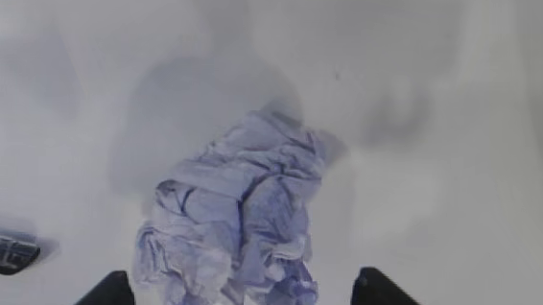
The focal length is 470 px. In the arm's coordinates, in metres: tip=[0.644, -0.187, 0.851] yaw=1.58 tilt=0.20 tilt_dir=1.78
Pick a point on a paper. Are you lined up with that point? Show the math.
Paper: pixel (235, 224)
Spot straight below the gripper: (231, 257)
Error right in the picture ≈ 0.002 m
Error up in the picture ≈ 0.009 m
Picture right, in the arm's axes = (cos(yaw), sin(yaw)) = (cos(1.58), sin(1.58)) = (-0.009, 1.000)
Picture up, in the arm's axes = (-sin(yaw), cos(yaw)) = (-1.000, -0.009)
Move = error right · picture right + error up · picture up = 0.002 · (-0.009, 1.000) + 0.009 · (-1.000, -0.009) = (-0.009, 0.002) m
Target = tip + move = (0.644, -0.187) + (-0.009, 0.002) = (0.635, -0.185) m
Length of the move = √((-0.009)² + 0.002²) = 0.009 m
Lined up (within 0.02 m)? 0.009 < 0.02, so yes
